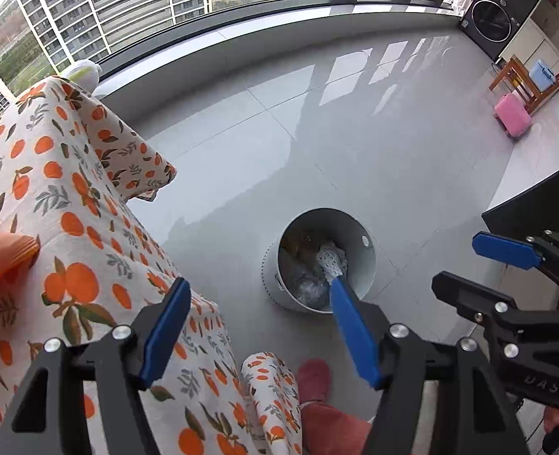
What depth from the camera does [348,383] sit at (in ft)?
2.28

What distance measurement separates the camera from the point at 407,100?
1.10 m

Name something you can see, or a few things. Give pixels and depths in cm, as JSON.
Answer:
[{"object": "metal bin", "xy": [325, 262], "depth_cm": 66.4}, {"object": "desk", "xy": [62, 212], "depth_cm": 12.9}]

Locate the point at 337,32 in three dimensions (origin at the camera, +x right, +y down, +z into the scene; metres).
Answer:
(0.357, -1.095, 1.126)

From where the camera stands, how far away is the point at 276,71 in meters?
1.03

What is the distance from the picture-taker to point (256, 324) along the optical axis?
2.351 feet

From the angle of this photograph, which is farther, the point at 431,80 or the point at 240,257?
the point at 431,80

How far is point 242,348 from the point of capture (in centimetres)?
69.0

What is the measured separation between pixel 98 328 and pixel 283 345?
2.207 ft

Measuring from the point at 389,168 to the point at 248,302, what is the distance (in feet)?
2.38

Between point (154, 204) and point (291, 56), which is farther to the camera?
point (291, 56)

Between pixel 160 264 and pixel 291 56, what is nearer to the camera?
pixel 160 264

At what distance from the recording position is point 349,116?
0.99 meters

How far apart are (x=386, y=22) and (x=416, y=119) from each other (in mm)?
891

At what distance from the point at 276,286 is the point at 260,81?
0.89 metres

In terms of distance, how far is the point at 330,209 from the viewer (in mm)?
543

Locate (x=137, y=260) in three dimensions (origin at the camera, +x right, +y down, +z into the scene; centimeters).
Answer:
(-15.0, 3.6, 24.2)

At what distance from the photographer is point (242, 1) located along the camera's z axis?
88.4 centimetres
